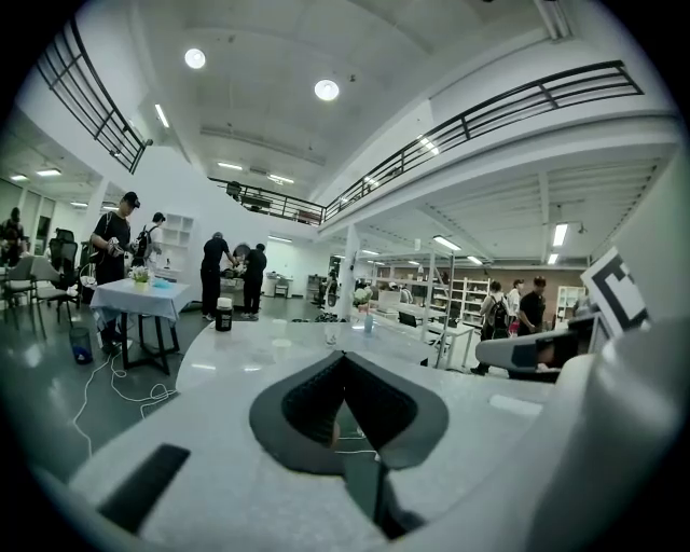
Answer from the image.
(1) Distance of the table at <233, 362> from the lens? (Unit: metres) Number only.
Solution: 0.45
(2) How far does the point at <294, 344> lie from the point of view of this shot? (Unit: metres) Number only.
Solution: 0.72
(3) camera to the point at <266, 169> distance pls
(Unit: metres) Number only.
Solution: 6.20
(4) how much further is the point at <285, 245> than the point at <422, 280> from the cam
(Unit: metres) Number only.
Solution: 3.60
(5) Quick one: depth of the point at <314, 166>? (Unit: metres) Number only.
Solution: 6.42
(6) Which is closer to where the photo was taken from, the point at <362, 314> or the point at <361, 295>?
Solution: point at <361, 295>
